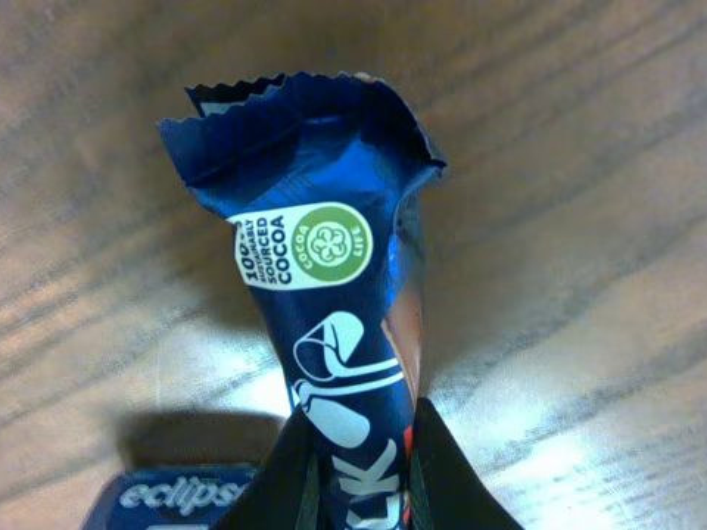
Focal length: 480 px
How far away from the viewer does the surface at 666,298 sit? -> Looks like 3.6 in.
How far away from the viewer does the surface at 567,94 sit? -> Looks like 3.0 in.
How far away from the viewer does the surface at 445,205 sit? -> Looks like 3.3 in.
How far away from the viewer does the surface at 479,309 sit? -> Looks like 3.6 in.
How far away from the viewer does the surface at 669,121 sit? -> Looks like 3.1 in.
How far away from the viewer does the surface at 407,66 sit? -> Looks like 3.0 in.
